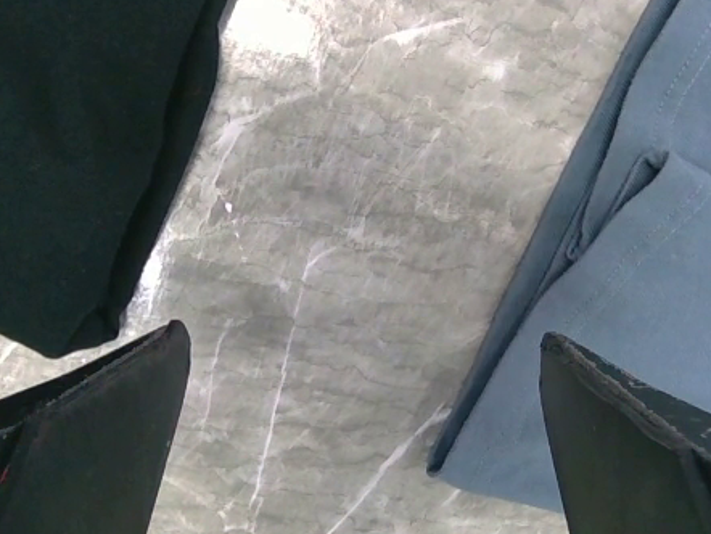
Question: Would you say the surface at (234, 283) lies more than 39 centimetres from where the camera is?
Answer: no

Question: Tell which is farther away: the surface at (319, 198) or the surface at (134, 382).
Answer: the surface at (319, 198)

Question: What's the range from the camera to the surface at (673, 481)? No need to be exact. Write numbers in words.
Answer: eight centimetres

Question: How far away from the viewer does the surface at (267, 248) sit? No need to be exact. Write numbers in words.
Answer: twenty-one centimetres

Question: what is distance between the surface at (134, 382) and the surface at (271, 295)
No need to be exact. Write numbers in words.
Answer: nine centimetres

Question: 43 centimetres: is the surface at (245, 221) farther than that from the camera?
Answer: no

